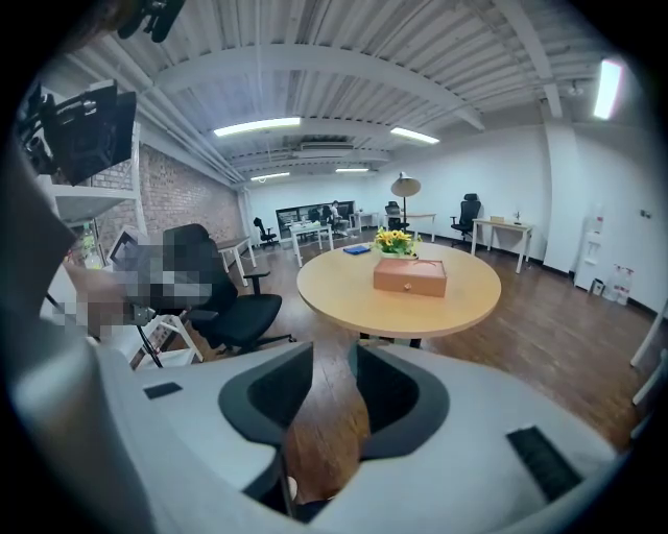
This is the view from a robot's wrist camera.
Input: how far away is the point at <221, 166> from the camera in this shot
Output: The z-distance from the camera to the point at <221, 166> is 288.6 centimetres.
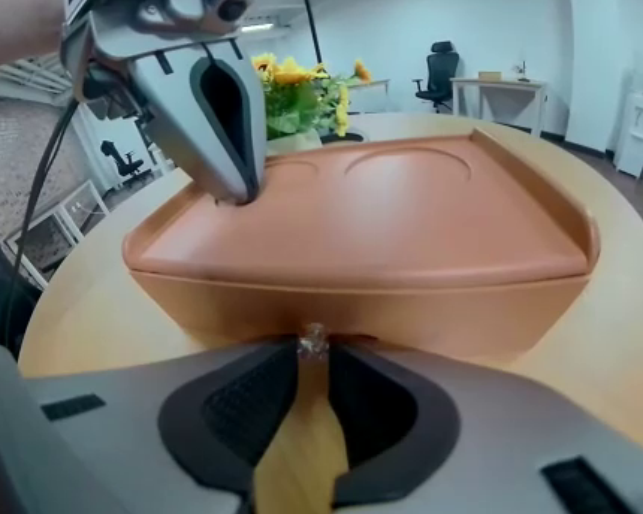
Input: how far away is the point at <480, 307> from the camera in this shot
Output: The z-distance from the camera to the point at <480, 307> is 7.7 centimetres.
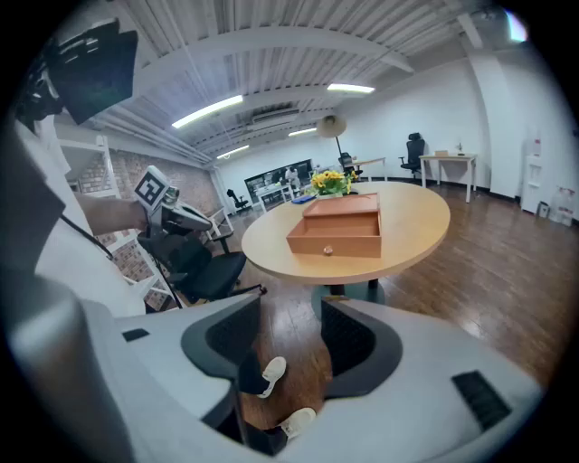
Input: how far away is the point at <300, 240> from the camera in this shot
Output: The z-distance from the camera to the point at <300, 240> is 34.5 centimetres.
